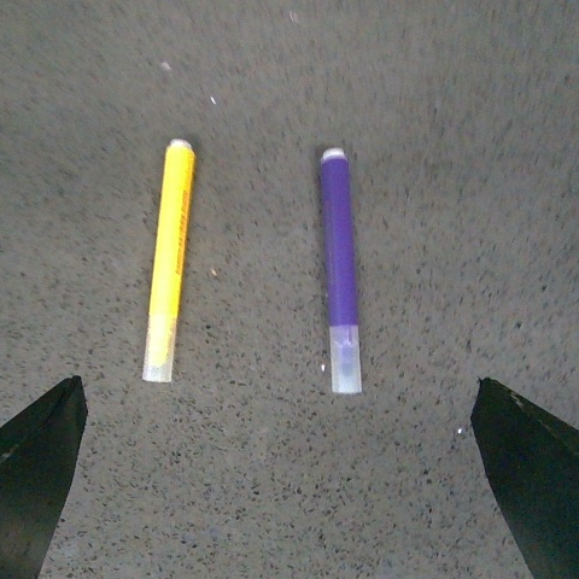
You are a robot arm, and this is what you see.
To land the fingertips on the yellow marker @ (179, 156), translate the gripper 35 mm to the left, 6 mm up and 180 mm forward.
The arm brings its fingertips to the purple pen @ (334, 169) by translating the gripper 47 mm to the right, 0 mm up and 177 mm forward.
